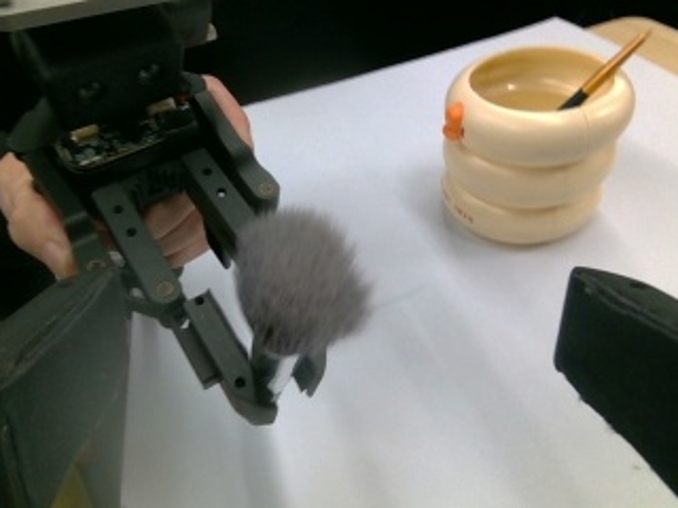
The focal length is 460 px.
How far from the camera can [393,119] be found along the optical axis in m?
0.45

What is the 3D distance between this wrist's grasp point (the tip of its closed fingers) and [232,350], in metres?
0.04

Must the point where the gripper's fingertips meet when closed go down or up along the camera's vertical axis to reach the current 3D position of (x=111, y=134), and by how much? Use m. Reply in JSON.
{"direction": "up", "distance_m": 0.048}

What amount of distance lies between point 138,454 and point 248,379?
17.5 cm

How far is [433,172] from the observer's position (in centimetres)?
38.8

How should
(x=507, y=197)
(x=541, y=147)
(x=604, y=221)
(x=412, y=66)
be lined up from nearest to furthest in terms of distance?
(x=541, y=147), (x=507, y=197), (x=604, y=221), (x=412, y=66)

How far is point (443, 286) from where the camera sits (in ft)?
1.00

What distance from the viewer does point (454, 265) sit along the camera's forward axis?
317mm

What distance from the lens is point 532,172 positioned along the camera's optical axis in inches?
10.87

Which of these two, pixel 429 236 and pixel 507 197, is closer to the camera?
pixel 507 197

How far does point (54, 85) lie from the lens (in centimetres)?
13.0

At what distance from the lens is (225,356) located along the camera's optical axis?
12.5 centimetres

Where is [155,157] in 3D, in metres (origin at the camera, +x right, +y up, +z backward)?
(-0.066, 0.035, -0.160)

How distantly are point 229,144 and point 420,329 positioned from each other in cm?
17.4

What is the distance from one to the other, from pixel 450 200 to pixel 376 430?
166 mm

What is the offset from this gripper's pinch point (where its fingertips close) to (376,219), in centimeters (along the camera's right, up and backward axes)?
(2.9, 3.3, -24.6)

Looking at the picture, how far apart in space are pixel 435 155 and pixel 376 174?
0.178ft

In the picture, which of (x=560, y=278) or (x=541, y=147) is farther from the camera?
(x=560, y=278)

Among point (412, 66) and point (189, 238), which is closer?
point (189, 238)

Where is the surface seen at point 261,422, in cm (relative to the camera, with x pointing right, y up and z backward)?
(-2.2, -4.7, -12.6)

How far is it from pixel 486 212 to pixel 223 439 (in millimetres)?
213

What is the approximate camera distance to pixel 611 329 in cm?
8.3

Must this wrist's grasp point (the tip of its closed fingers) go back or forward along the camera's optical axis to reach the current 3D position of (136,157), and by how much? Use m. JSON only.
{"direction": "forward", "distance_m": 0.042}

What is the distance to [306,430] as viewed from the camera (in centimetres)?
25.0

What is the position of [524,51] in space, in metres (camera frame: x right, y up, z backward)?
(0.118, 0.130, -0.305)

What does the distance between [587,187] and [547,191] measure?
0.086ft

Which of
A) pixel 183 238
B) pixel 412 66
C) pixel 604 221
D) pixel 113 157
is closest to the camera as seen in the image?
pixel 113 157
